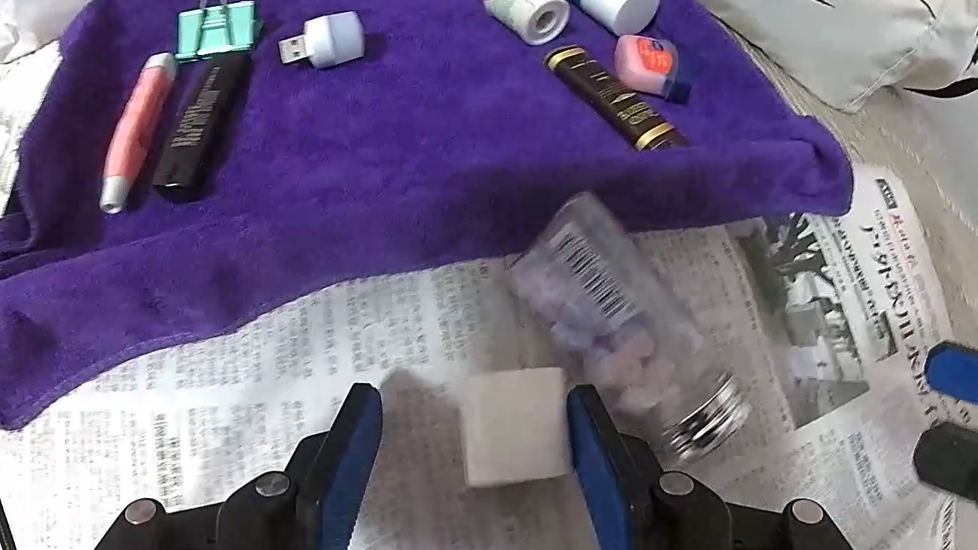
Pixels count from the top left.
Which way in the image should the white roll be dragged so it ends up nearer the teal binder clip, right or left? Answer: Left
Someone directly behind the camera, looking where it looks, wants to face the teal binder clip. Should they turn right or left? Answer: Left
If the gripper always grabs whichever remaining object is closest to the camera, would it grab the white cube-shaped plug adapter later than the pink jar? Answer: No
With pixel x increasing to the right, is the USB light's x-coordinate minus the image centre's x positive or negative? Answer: Negative
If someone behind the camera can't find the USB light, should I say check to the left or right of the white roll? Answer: Left
